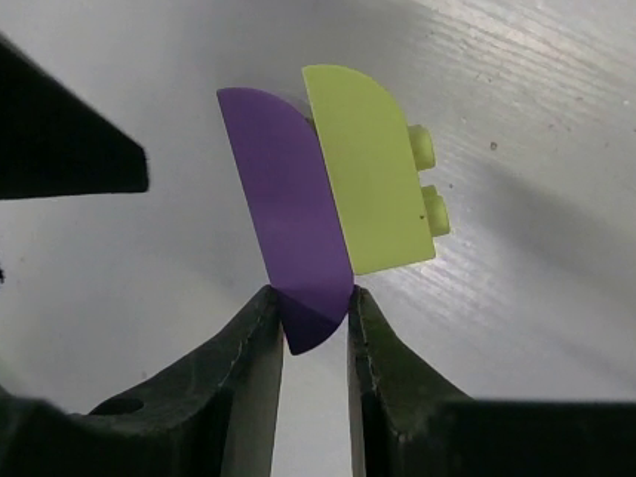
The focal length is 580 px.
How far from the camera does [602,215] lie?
0.204 m

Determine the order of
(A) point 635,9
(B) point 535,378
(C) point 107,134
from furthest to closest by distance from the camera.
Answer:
(B) point 535,378 > (A) point 635,9 > (C) point 107,134

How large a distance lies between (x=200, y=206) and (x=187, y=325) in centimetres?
6.2

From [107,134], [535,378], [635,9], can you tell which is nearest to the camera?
[107,134]

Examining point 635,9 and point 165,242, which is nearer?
point 635,9

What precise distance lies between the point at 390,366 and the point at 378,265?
4.6cm

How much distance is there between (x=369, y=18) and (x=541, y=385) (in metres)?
0.162

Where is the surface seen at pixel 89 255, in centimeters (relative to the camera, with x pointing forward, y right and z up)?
(33.4, -12.9, -1.0)

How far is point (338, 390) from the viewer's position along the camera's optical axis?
8.3 centimetres

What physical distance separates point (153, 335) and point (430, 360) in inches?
6.07

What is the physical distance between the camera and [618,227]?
202mm

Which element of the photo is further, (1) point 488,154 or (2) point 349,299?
(1) point 488,154

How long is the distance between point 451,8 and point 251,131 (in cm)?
12.6

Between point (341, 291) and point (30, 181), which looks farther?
point (30, 181)

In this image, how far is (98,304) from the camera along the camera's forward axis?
33.4cm

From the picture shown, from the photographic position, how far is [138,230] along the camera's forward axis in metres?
0.313

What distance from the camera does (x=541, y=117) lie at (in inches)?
8.27

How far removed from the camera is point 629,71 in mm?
195

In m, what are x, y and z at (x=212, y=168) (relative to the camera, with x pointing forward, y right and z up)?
(0.285, -0.051, 0.034)

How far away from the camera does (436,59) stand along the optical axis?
0.226 meters

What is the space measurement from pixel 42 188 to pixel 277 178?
0.256 feet

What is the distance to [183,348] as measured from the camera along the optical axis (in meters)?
0.306

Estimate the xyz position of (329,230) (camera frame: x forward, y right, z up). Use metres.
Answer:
(0.137, 0.003, 0.002)
